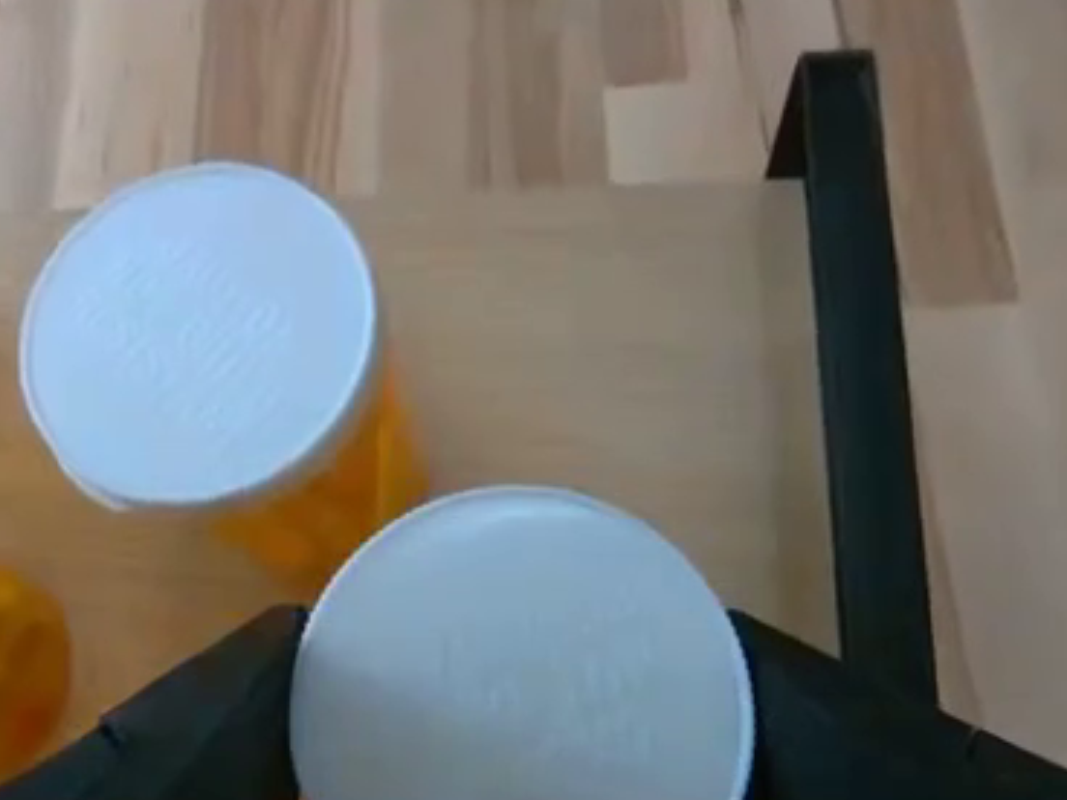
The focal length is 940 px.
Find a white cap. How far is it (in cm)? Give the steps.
Position in the image: (369, 723)
Endpoints: (291, 723), (752, 723)
Span in pixels = 752 − 291 = 461 px
True span ≈ 4.4 cm
Distance = focal length × true span / span in pixels = 940 × 4.4 / 461 = 9.0 cm
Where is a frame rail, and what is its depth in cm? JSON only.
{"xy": [859, 459], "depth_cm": 13.2}
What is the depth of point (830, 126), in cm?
14.9
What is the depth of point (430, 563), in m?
0.094
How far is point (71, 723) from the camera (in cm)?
17.1
